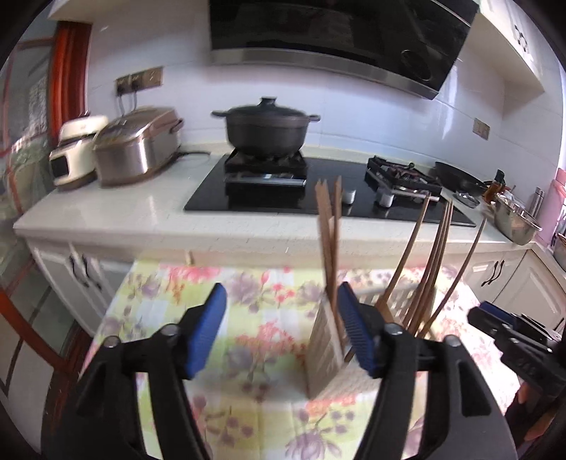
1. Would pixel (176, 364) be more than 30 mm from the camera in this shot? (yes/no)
yes
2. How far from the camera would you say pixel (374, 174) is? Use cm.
66.8 cm
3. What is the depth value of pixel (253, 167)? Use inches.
20.8 in
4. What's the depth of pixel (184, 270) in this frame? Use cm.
40.4 cm
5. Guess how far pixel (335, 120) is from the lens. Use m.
0.790 m
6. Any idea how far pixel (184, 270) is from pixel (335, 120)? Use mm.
780 mm
